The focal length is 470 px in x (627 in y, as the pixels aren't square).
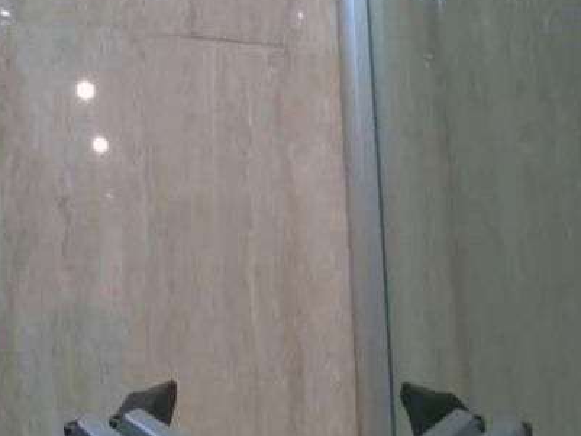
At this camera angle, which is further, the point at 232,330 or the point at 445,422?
the point at 232,330

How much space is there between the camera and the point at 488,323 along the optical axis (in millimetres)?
471

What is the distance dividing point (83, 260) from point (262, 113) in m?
0.26

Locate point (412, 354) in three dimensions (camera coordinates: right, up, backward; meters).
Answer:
(0.147, -0.123, -0.574)

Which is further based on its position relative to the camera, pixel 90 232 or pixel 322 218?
pixel 322 218

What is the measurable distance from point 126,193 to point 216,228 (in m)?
0.11

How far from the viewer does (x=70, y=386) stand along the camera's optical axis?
0.50 m

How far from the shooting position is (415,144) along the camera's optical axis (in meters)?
0.60

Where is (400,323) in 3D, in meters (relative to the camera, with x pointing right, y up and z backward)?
(0.137, -0.098, -0.588)

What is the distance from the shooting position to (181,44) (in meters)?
0.59

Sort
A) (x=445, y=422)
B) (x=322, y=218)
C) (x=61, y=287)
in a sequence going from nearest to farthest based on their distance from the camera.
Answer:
(x=445, y=422), (x=61, y=287), (x=322, y=218)

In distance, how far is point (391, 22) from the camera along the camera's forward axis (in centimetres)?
63.5

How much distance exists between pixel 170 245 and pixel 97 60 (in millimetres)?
183

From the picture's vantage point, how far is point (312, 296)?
606 mm

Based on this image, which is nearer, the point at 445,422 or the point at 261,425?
the point at 445,422

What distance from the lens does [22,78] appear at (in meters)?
0.52

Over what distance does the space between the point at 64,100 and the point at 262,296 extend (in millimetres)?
287

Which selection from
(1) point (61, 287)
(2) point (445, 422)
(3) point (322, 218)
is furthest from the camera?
(3) point (322, 218)

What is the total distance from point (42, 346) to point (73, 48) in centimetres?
25.6

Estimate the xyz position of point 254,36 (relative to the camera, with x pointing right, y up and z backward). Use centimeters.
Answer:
(-4.6, 17.5, -62.1)

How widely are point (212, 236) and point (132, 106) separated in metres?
0.15

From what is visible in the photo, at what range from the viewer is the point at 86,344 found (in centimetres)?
51.2

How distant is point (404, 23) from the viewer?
63.2 cm
